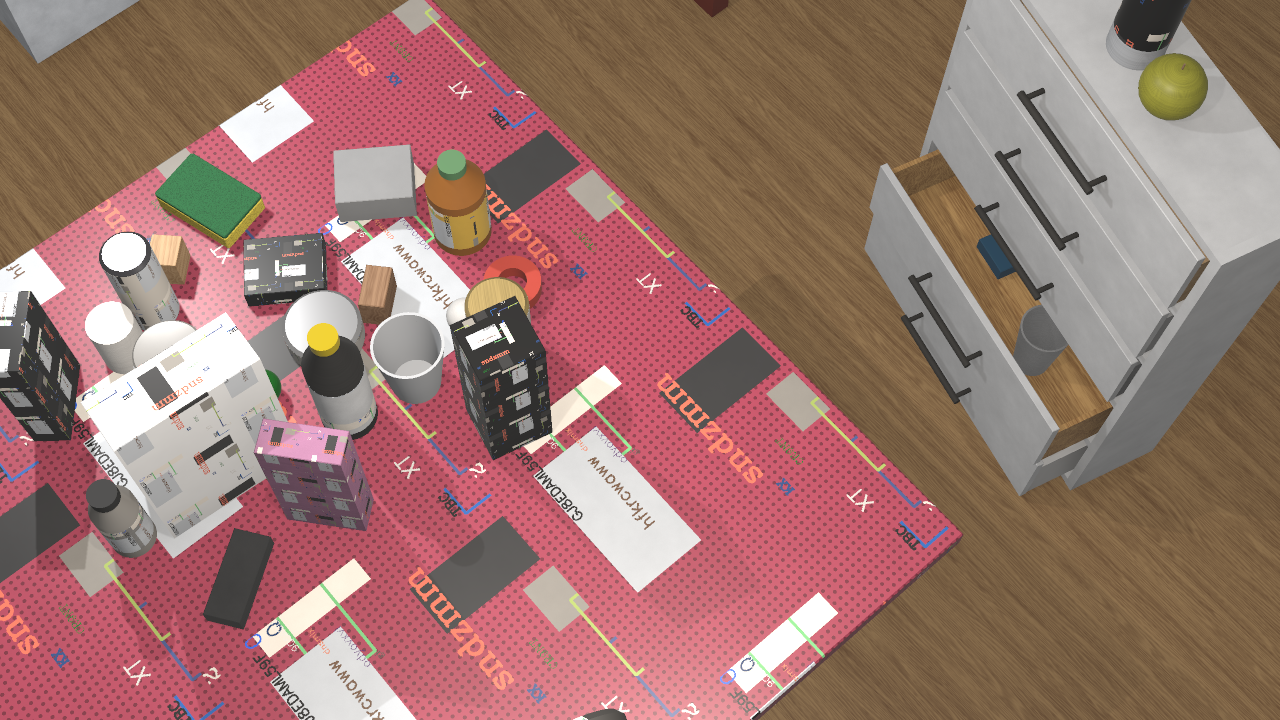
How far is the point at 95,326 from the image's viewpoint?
5.788 ft

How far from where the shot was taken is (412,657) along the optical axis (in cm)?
169.3

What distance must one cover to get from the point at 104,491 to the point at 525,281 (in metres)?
0.51

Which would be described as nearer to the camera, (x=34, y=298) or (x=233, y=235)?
(x=34, y=298)

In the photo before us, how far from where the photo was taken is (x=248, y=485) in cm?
175.8

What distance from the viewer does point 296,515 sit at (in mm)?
1736

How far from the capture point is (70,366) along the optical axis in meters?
1.79

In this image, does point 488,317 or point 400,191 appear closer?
point 488,317

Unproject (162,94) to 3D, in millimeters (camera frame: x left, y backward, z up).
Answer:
(851, -3025, 473)

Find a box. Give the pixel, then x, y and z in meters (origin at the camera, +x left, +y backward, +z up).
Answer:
[374, 183], at (0.294, -1.879, 0.195)

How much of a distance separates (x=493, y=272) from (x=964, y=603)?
113.0 centimetres

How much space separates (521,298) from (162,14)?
1.66 meters

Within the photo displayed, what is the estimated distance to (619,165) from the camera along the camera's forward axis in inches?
117.10

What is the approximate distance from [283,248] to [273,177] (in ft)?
0.37

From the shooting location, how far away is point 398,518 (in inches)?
69.11

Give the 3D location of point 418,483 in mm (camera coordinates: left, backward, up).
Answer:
(231, -1772, -129)

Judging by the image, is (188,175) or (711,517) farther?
(188,175)

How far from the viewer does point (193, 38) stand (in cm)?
307.8
